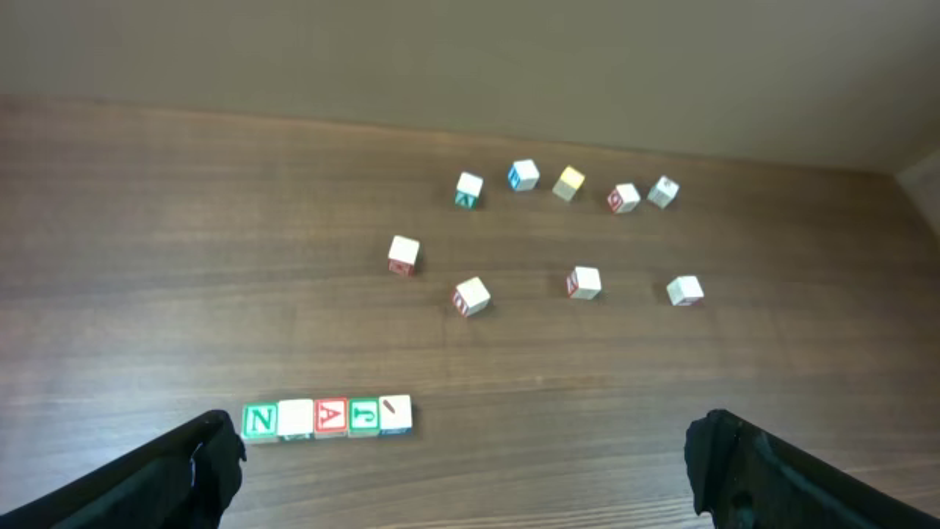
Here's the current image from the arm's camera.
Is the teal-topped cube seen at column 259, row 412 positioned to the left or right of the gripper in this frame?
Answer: Left.
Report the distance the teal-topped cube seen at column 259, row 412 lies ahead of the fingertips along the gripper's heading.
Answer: 25.2 cm.
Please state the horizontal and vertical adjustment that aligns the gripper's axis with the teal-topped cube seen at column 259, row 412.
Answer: Left: 18.9 cm and down: 23.1 cm.
